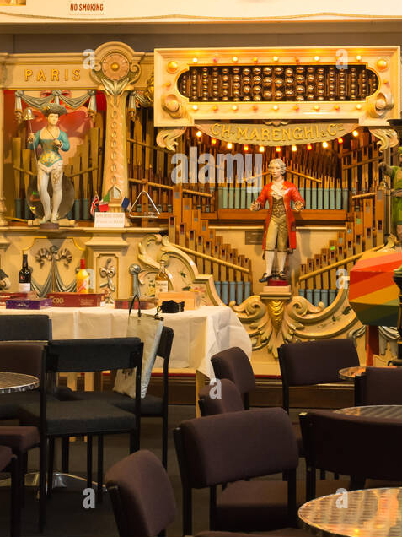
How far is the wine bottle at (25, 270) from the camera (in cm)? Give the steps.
Edge pixels: (25, 253), (25, 293)
Actual span ≈ 31.9 cm
Span in the image = 293 − 253 = 40 px
Focal length ≈ 1060 px
Distance from the camera = focal length × actual span ÷ span in the image = 1060 × 31.9 ÷ 40 = 845.4 cm
